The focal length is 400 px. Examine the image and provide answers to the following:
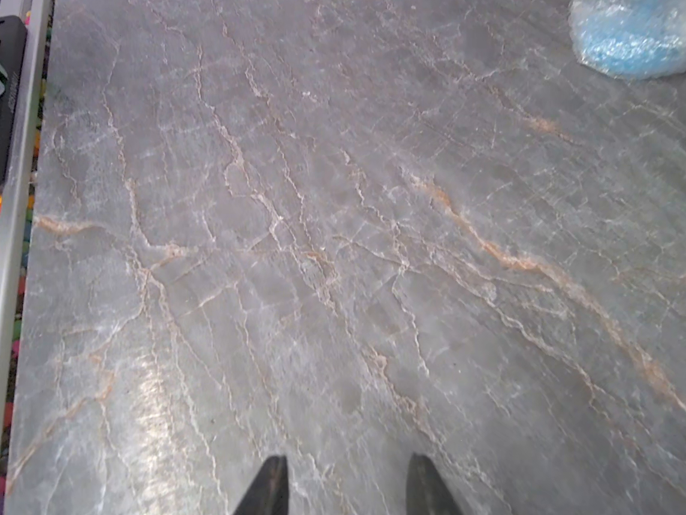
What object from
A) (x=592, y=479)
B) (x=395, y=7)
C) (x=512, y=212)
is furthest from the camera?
(x=395, y=7)

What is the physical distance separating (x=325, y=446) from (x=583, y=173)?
0.727 feet

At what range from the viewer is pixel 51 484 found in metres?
0.175

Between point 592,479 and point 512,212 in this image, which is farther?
point 512,212

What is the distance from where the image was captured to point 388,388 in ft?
0.631

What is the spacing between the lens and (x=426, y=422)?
18.4 centimetres

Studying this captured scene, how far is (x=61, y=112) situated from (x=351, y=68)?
0.732 ft

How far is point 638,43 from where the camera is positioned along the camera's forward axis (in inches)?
11.43

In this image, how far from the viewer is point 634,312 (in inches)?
8.27

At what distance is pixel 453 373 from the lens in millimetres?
196

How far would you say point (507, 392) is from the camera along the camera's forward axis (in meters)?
0.190

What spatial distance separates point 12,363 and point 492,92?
0.341 m

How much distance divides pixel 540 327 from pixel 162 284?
203mm

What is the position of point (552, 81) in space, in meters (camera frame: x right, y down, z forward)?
(0.160, -0.125, 0.307)

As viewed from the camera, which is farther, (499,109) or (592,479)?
(499,109)

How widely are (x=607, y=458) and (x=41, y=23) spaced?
0.516m

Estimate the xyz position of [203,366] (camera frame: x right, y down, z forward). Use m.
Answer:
(-0.069, 0.050, 0.200)

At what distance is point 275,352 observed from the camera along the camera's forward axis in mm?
203

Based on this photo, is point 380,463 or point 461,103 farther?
point 461,103

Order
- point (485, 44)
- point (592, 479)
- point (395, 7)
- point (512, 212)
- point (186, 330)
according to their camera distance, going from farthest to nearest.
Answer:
1. point (395, 7)
2. point (485, 44)
3. point (512, 212)
4. point (186, 330)
5. point (592, 479)

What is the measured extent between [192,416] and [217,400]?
0.042 feet

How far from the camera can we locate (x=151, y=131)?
28.8 centimetres

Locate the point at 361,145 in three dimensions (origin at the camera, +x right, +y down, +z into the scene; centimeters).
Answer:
(1.3, -7.2, 27.6)
